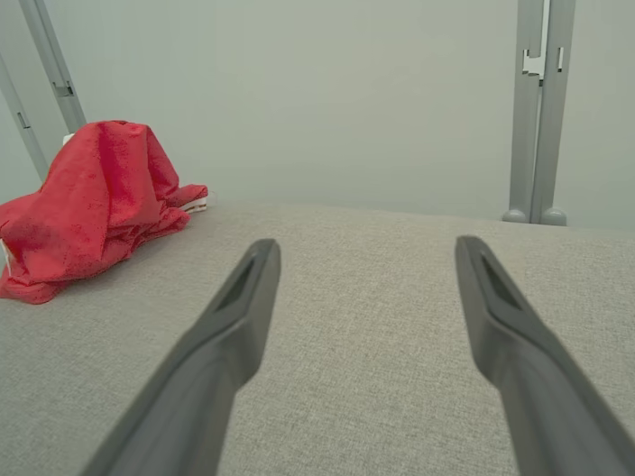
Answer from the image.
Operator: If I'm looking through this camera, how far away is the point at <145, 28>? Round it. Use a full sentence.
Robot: The point at <145, 28> appears at a camera distance of 77 cm.
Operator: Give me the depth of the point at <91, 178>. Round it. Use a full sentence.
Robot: The distance between the camera and the point at <91, 178> comes out to 40 cm.
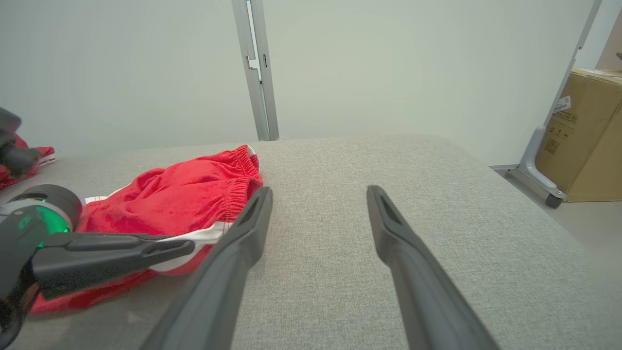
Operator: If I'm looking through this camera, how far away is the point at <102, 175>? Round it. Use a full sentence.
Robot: The point at <102, 175> appears at a camera distance of 36 cm.
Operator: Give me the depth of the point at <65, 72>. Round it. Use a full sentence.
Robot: The distance between the camera and the point at <65, 72> comes out to 59 cm.
